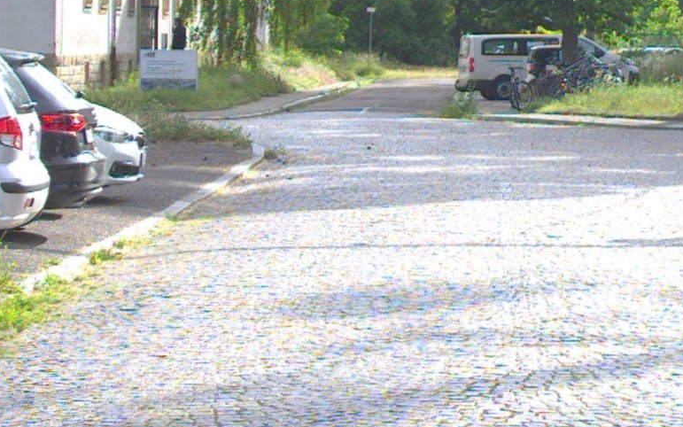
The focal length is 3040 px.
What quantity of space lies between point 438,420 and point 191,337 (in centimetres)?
403

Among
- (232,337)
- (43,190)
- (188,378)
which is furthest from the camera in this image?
(43,190)

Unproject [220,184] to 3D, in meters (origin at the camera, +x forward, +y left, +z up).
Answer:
(33.10, 1.32, 0.32)

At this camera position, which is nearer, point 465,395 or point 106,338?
point 465,395

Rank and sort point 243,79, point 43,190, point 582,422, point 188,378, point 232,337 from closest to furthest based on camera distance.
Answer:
point 582,422, point 188,378, point 232,337, point 43,190, point 243,79

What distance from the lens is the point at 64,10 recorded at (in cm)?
6888

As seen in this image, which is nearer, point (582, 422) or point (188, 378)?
point (582, 422)

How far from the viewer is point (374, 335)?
16028 mm

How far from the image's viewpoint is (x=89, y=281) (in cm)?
2034

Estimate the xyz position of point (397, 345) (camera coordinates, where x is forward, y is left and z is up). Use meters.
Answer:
(15.56, -0.28, -0.67)

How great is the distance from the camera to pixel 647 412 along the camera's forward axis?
12.7 m

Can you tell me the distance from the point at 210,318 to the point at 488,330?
1.75 meters

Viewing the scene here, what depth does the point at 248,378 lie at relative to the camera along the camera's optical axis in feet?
45.9

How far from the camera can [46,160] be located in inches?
785

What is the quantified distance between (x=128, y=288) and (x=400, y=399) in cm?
689

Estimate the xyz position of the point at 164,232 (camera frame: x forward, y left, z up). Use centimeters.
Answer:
(2566, 149, -16)

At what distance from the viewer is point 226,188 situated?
33.0 meters

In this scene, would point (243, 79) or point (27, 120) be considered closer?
point (27, 120)

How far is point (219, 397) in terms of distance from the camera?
13187 mm

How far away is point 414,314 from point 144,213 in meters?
10.7

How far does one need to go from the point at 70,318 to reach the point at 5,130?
2637 millimetres

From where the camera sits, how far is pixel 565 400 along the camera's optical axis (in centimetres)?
1309

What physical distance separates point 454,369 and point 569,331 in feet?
6.89
